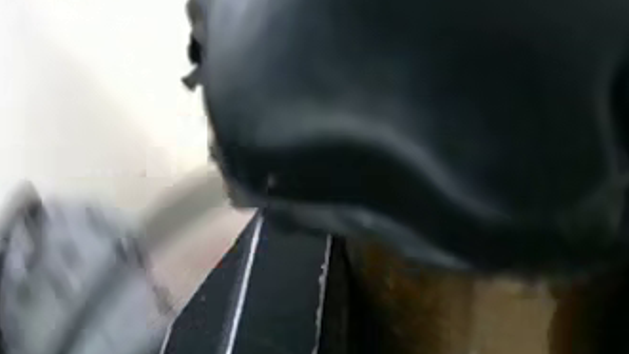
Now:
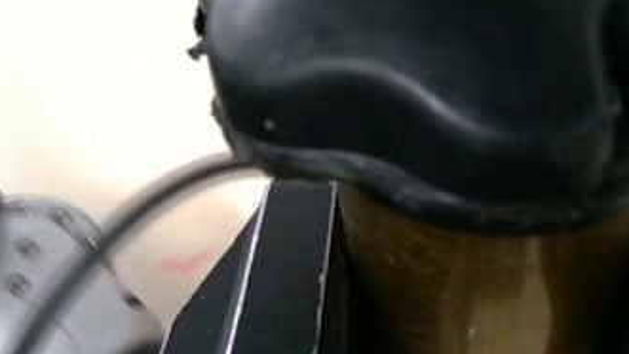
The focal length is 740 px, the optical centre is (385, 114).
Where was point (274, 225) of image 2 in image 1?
on the gripper
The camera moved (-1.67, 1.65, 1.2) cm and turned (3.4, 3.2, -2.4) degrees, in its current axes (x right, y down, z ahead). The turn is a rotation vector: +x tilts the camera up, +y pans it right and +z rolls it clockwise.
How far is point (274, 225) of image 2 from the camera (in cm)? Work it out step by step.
Same point in image 1: it moves with the camera, so can't triangulate
Estimated depth ≈ 7.0 cm
